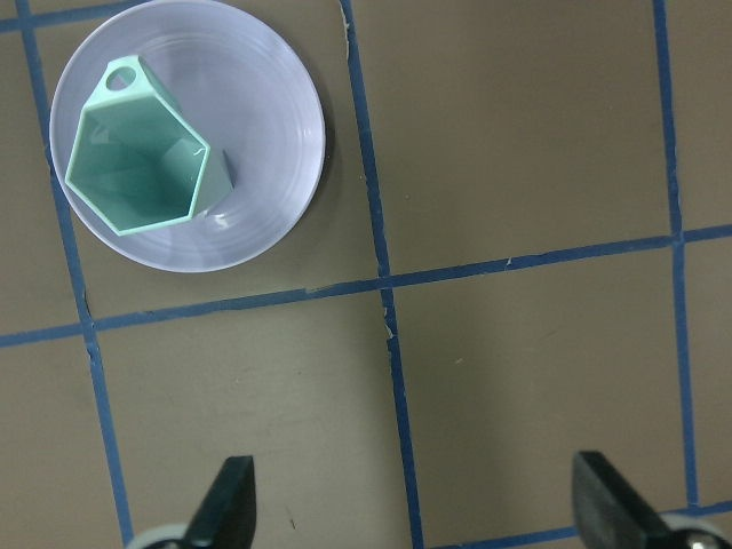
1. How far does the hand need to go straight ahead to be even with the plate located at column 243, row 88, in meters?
Roughly 0.281 m
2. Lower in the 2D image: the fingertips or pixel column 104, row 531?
Pixel column 104, row 531
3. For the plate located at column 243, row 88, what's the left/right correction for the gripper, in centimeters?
Left 11.3 cm
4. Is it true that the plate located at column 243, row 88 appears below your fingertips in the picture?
No
